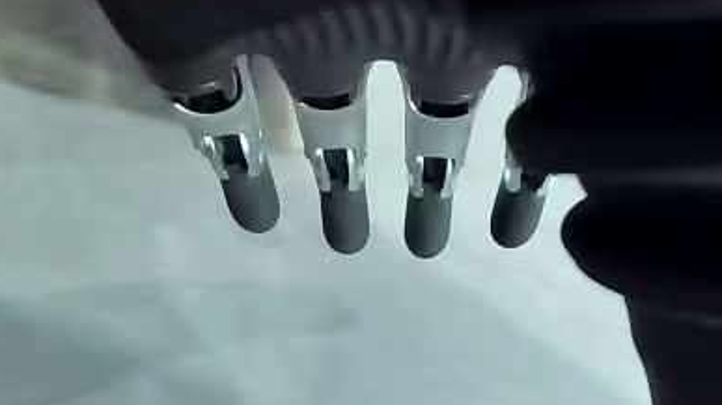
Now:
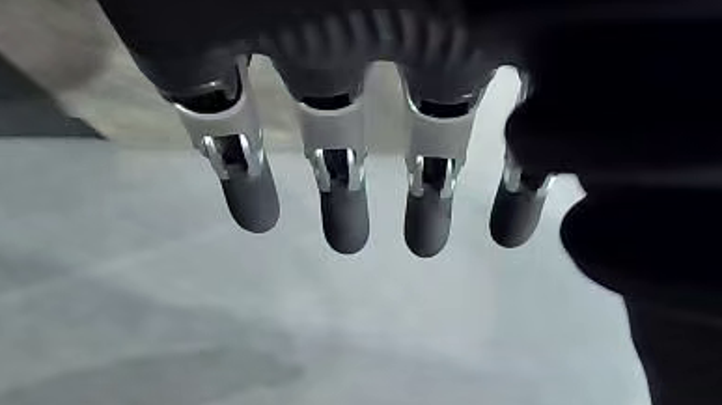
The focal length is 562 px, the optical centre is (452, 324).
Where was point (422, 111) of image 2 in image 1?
on the gripper
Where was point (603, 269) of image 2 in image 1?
on the gripper
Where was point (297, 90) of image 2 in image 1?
on the gripper
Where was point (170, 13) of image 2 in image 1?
on the gripper
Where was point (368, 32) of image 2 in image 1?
on the gripper
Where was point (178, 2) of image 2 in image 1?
on the gripper
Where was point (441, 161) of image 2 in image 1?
on the gripper
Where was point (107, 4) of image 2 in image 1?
on the gripper
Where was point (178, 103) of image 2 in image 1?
on the gripper
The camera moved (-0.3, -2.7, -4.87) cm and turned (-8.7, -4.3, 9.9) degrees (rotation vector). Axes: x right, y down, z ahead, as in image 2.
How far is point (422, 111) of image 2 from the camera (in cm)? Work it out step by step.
In image 1: it moves with the camera, so can't triangulate
Estimated depth ≈ 12.0 cm
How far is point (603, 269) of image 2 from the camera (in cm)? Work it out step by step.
In image 1: it moves with the camera, so can't triangulate
Estimated depth ≈ 6.3 cm
